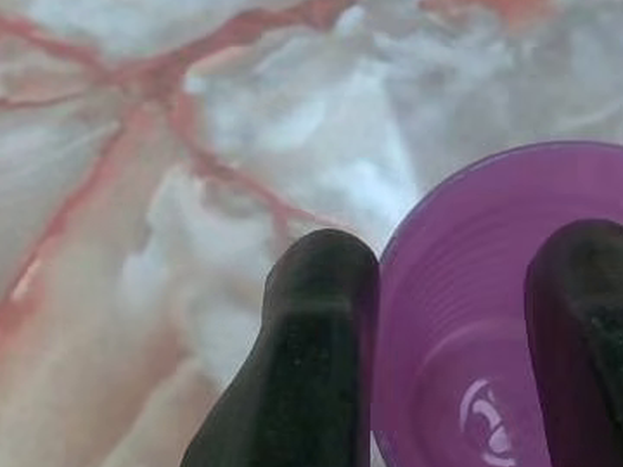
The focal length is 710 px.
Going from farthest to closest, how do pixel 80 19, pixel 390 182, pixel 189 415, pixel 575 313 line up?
pixel 80 19, pixel 390 182, pixel 189 415, pixel 575 313

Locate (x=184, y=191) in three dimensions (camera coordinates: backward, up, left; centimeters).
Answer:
(-21.9, 1.3, 3.8)

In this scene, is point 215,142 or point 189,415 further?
point 215,142

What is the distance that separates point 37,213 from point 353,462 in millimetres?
181

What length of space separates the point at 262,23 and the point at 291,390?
196 millimetres

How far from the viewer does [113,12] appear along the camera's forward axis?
0.817 feet

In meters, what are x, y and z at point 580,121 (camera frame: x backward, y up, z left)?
(-0.218, 0.037, -0.088)

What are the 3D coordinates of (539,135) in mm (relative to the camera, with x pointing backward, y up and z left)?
(-217, 32, -73)

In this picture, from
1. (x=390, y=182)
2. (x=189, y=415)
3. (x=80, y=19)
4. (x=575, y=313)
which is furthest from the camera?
(x=80, y=19)

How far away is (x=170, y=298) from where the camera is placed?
0.673 feet

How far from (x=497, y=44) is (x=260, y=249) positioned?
0.353 feet

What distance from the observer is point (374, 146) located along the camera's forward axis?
0.220 m

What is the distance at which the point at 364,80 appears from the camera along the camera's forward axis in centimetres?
23.0

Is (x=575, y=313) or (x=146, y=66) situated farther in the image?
(x=146, y=66)

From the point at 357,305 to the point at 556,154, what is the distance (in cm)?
5.9

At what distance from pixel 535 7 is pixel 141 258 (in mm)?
157

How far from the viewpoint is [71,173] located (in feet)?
0.736

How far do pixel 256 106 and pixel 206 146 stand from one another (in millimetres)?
21

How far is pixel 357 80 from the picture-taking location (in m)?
0.231

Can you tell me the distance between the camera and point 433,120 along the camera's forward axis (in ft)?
0.730

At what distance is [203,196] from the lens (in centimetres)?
21.7

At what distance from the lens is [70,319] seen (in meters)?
0.205
